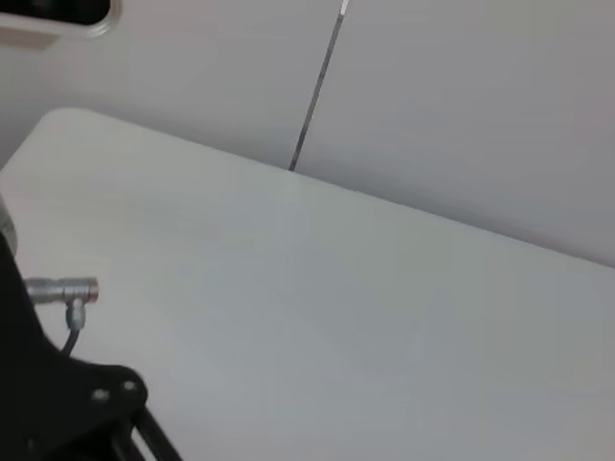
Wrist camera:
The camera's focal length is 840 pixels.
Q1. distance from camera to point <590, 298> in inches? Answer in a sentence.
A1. Seen from the camera, point <590, 298> lies at a depth of 26.6 in.

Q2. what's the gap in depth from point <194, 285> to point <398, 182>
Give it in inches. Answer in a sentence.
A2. Subtracting the depth of point <194, 285> from that of point <398, 182> gives 6.4 in.

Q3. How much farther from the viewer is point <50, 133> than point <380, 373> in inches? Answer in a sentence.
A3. Point <50, 133> is more remote from the camera than point <380, 373> by 4.2 in.

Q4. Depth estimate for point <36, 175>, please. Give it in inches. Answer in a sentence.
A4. The distance between the lens and point <36, 175> is 23.3 in.

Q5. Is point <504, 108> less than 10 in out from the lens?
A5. No.

